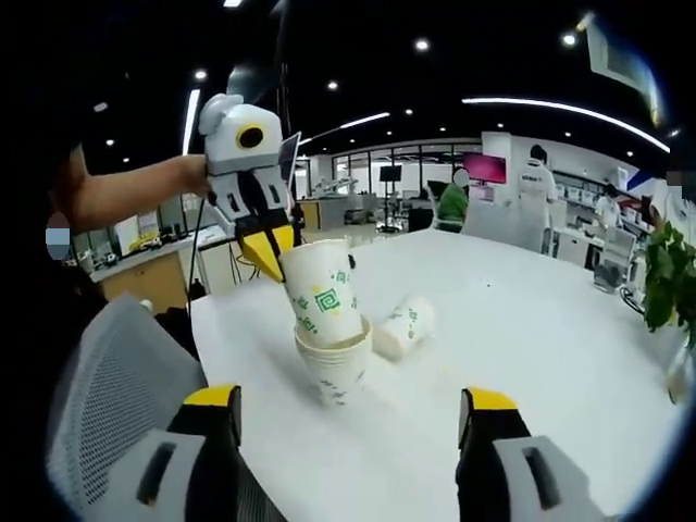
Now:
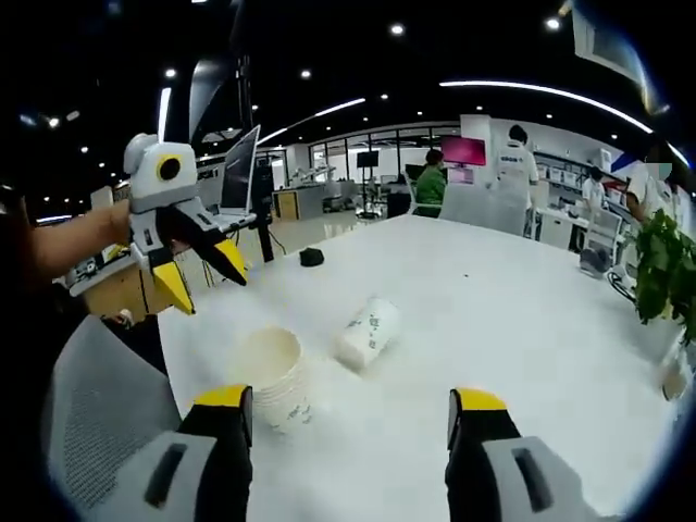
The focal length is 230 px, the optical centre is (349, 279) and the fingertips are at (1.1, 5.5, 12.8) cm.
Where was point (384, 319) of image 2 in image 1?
[422, 314]
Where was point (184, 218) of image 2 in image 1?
[258, 188]
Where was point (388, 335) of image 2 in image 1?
[425, 328]
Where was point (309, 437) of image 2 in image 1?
[350, 415]
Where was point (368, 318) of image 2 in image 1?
[407, 311]
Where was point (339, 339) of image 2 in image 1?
[381, 329]
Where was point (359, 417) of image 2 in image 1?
[395, 401]
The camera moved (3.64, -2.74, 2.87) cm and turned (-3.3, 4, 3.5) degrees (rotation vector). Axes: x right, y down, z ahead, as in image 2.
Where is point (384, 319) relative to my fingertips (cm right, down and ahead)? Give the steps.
In image 1: (422, 314)
Lens distortion: small
Corrected for the turn = (422, 314) rotated by (3.3, -4, -3.5) degrees = (406, 296)
Shift in y = 296 - 319 = -23 px
Pixels from centre = 296 - 279 = 17 px
Depth = (focal length * move down - pixels from centre * move ahead) / shift = (230 * (-2.74) - 17 * 2.87) / (-23) = (-630.2 - 48.79) / (-23) = -678.99 / (-23) = 29.5 cm
Right of the camera ≈ 4.7 cm
Down from the camera ≈ 5.2 cm
Offset = (right, down, depth) - fingertips = (4.7, 5.2, 29.5) - (1.1, 5.5, 12.8) = (3.6, -0.3, 16.7) cm
Between the fingers? no
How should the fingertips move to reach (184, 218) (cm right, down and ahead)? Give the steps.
In image 1: (258, 188)
Lens distortion: too large to triangulate
Depth by eye ≈ 18.5 cm
Right of the camera ≈ -16.9 cm
Down from the camera ≈ -6.4 cm
Offset = (right, down, depth) - fingertips = (-16.9, -6.4, 18.5) - (1.1, 5.5, 12.8) = (-18.0, -11.9, 5.7) cm
Between the fingers? no
